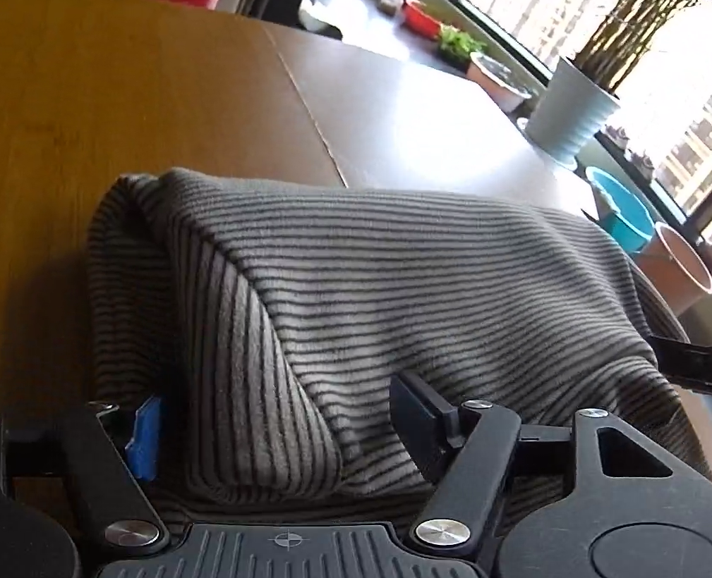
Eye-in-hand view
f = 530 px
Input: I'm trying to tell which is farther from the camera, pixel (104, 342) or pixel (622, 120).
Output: Pixel (622, 120)
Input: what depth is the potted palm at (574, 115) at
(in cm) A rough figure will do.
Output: 182 cm
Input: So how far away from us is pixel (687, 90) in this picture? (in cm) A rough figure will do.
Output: 176 cm
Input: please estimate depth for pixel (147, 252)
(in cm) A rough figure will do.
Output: 16 cm
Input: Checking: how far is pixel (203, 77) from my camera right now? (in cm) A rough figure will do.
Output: 31 cm
